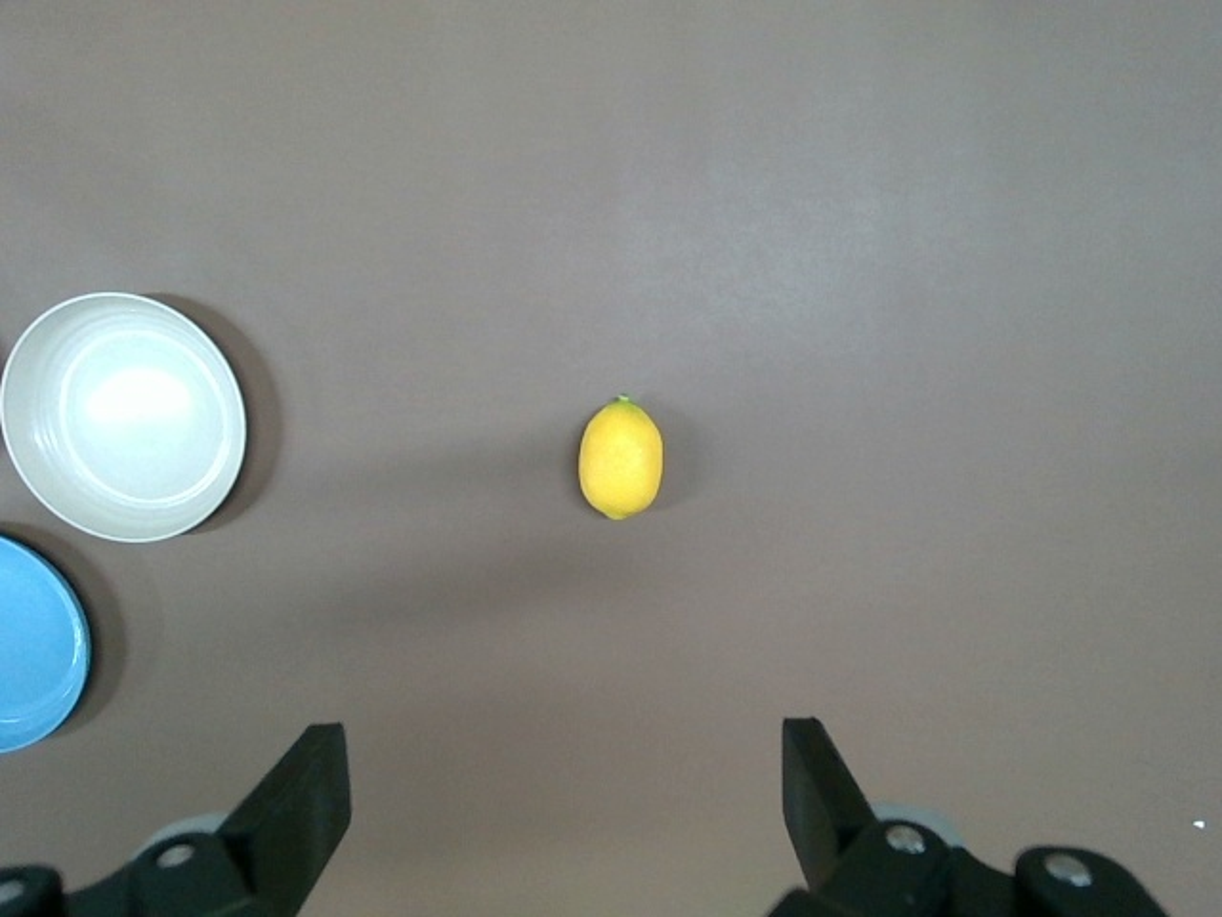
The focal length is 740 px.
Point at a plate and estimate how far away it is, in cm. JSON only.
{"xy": [121, 400], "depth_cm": 58.5}
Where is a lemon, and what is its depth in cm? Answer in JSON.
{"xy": [621, 440], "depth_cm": 53.1}
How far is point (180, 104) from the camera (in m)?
0.557
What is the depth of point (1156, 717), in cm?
60.1
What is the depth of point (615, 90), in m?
0.544
